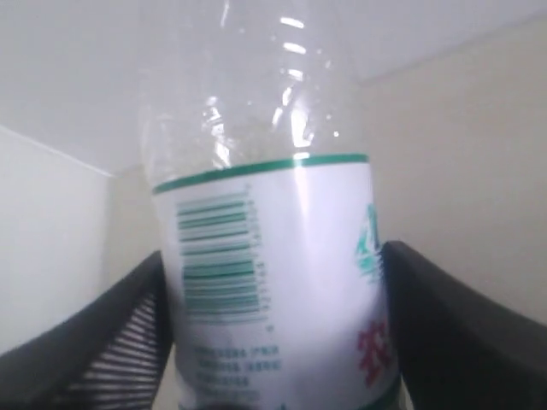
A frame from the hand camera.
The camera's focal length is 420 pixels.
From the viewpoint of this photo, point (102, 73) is 433 mm away.
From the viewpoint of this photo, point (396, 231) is 433 mm away.
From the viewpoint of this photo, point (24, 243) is 549 mm away.
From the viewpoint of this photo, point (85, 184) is 652 mm away.
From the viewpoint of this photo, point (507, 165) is 404 mm away.
